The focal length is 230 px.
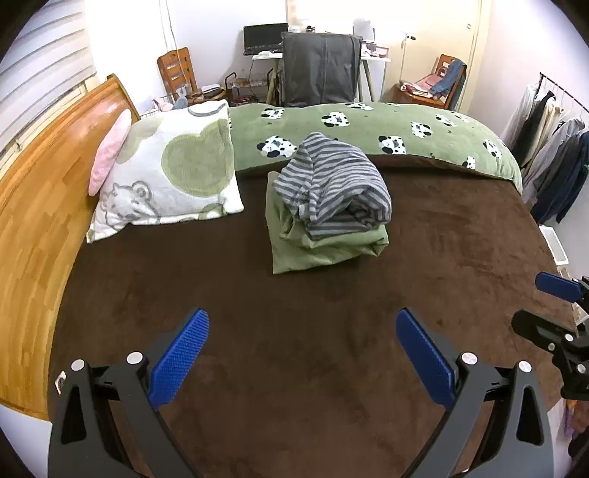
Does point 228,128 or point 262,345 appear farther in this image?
point 228,128

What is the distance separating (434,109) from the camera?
853 millimetres

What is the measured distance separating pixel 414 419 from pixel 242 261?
550mm

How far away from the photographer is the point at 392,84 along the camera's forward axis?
1.648 m

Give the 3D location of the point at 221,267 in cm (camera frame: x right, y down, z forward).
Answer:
(-18.4, 7.0, 57.5)

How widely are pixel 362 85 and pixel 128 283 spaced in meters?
1.924

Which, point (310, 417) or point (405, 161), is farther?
point (405, 161)

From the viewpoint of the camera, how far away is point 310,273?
0.559 meters

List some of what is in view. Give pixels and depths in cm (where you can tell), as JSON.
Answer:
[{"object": "folded green garment", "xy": [321, 247], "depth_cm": 50.5}, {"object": "clothes rack", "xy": [556, 144]}, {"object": "folded grey striped garment", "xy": [336, 182], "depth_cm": 46.9}, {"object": "wooden headboard", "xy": [43, 190]}, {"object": "green panda blanket", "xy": [374, 133], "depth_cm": 70.7}]

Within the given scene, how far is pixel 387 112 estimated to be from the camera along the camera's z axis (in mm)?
785

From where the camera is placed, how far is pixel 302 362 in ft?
1.424

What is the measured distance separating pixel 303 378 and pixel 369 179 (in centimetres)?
42.1

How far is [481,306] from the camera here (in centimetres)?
46.5

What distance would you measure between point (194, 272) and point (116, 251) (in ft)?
1.090

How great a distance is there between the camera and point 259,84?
57.62 inches

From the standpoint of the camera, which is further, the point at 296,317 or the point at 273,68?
the point at 273,68

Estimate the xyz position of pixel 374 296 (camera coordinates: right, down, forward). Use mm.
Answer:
(185, 131, 514)

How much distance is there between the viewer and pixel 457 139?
720 millimetres
